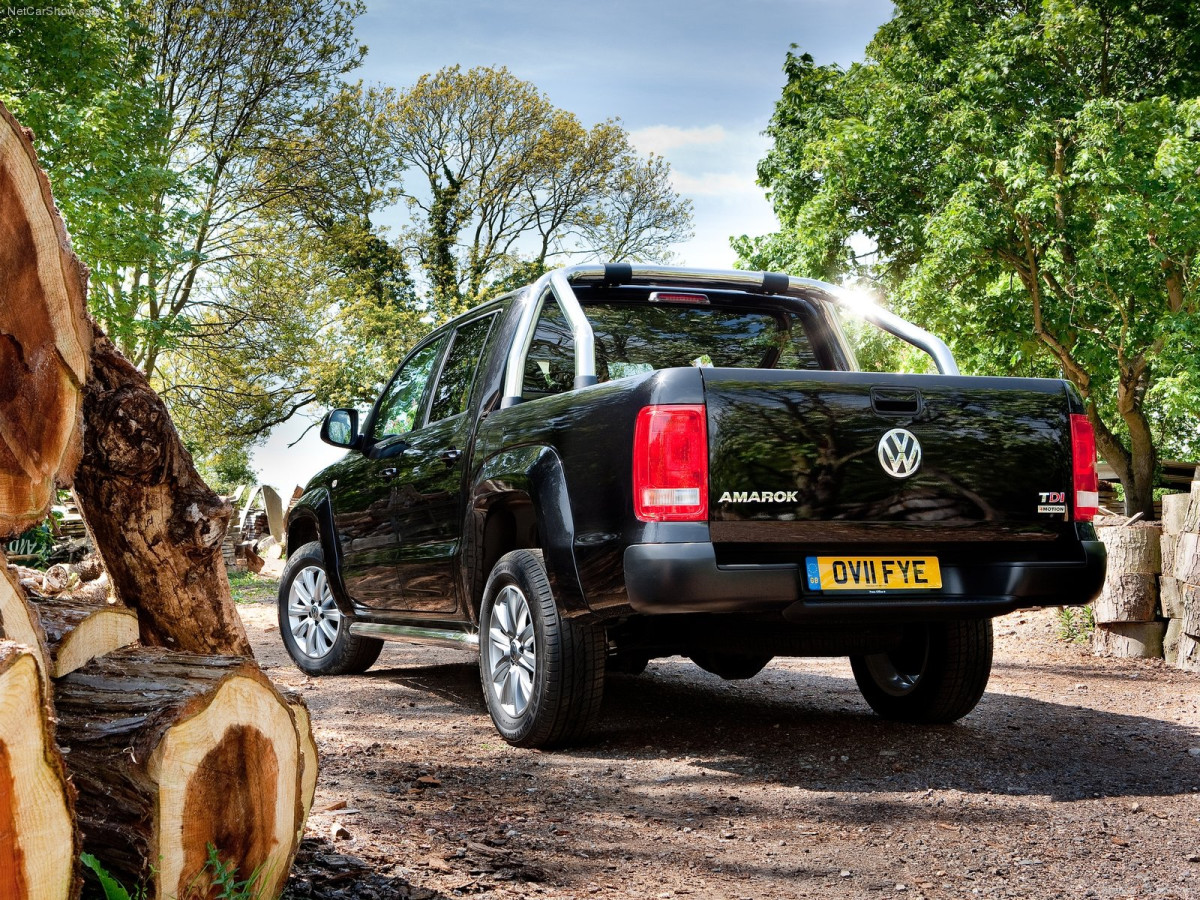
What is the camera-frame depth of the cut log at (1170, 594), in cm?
787.5
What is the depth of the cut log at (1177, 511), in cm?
788.7
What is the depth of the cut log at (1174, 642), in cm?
793.0
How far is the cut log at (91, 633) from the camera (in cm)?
294.3
